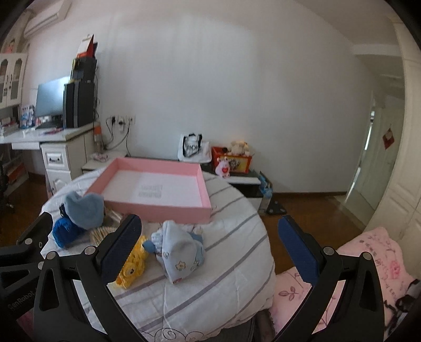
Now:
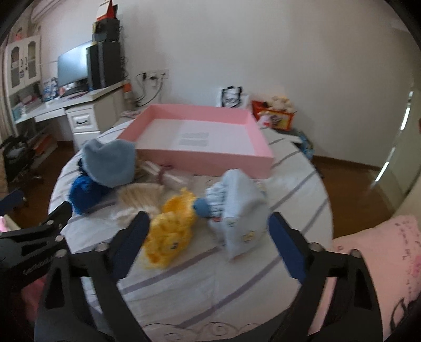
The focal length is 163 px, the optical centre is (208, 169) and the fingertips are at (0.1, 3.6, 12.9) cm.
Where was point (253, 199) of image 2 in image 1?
[181, 240]
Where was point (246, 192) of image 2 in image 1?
[175, 235]
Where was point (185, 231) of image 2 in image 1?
[139, 262]
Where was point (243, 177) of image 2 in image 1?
[174, 225]
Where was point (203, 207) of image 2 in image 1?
[150, 246]
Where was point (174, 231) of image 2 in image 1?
[131, 261]
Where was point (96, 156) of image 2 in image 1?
[75, 205]
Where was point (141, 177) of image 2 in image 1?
[108, 223]
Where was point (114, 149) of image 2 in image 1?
[88, 201]
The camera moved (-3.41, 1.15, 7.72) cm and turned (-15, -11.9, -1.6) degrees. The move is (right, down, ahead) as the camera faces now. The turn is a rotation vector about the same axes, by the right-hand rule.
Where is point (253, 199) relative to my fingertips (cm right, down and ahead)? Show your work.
Match in image 1: (181, 240)
Lens distortion: too large to triangulate
Depth by eye ≈ 13.6 cm
Right of the camera ≈ 3.9 cm
Down from the camera ≈ 2.6 cm
From the fingertips = (right, down, depth) − fingertips = (3.9, 2.6, 13.6) − (0.1, 3.6, 12.9) = (3.8, -1.0, 0.7) cm
Is that point where the fingertips would close? maybe
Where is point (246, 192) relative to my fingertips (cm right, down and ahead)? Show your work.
Match in image 1: (175, 235)
Lens distortion: too large to triangulate
Depth by eye ≈ 13.7 cm
Right of the camera = (x − centre x) × depth / focal length = (246 − 208) × 13.7 / 163 = 3.2 cm
Down from the camera = (y − centre y) × depth / focal length = (192 − 169) × 13.7 / 163 = 1.9 cm
From the fingertips = (right, down, depth) − fingertips = (3.2, 1.9, 13.7) − (0.1, 3.6, 12.9) = (3.1, -1.7, 0.8) cm
Is that point where the fingertips would close? maybe
